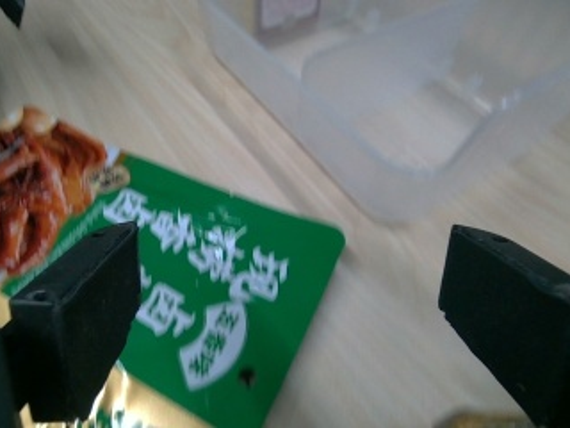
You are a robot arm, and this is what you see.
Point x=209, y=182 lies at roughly 22.7 cm from the camera.
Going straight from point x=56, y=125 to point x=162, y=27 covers 13.9 cm.
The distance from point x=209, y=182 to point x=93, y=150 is 7.4 cm.
